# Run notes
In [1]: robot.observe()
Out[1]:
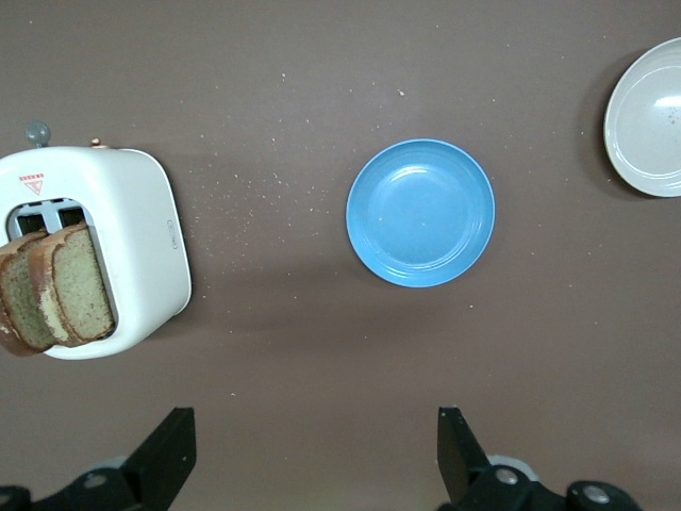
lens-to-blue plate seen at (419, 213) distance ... 565 mm
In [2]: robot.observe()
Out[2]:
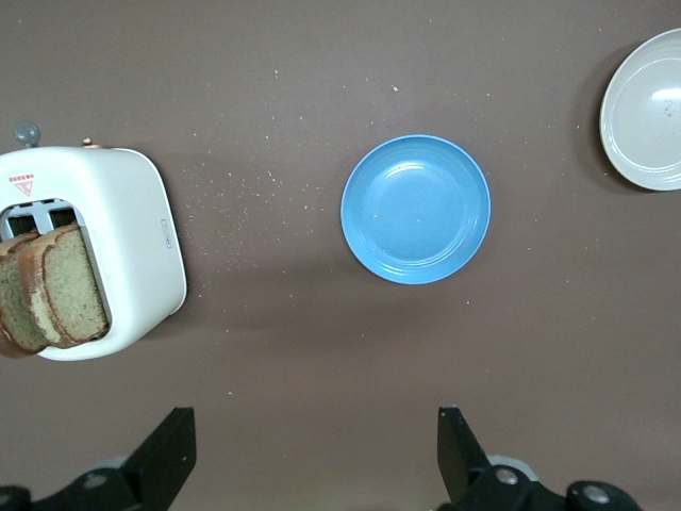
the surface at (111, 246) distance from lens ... 415 mm
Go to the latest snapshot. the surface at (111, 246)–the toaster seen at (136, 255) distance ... 34 mm
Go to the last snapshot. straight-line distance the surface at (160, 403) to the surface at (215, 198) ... 328 mm
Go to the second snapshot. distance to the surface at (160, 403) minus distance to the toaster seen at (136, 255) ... 181 mm
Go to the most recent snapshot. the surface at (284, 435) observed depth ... 640 mm
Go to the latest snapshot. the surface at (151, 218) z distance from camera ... 493 mm
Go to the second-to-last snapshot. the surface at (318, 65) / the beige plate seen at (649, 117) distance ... 439 mm
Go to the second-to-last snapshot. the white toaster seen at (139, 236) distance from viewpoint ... 447 mm
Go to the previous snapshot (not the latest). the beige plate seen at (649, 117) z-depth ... 537 mm
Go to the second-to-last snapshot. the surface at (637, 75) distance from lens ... 524 mm
